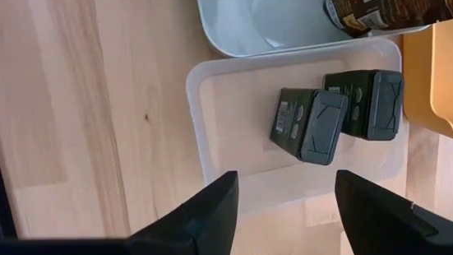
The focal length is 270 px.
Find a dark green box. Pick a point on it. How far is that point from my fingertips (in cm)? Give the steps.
Where the fingertips would meet: pixel (286, 184), depth ≈ 10.9 cm
Dark green box: pixel (312, 109), depth ≈ 20.4 cm
Ahead = object depth − fingertip depth = 20.4 − 10.9 = 9.5 cm
Right of the fingertips ≈ 2.9 cm
Down from the fingertips ≈ -4.1 cm
Distance = √(ahead² + right² + down²) = √(9.5² + 2.9² + (-4.1)²) = 10.7 cm
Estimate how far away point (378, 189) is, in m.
0.09
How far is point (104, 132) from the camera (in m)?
0.25
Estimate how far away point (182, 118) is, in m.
0.26
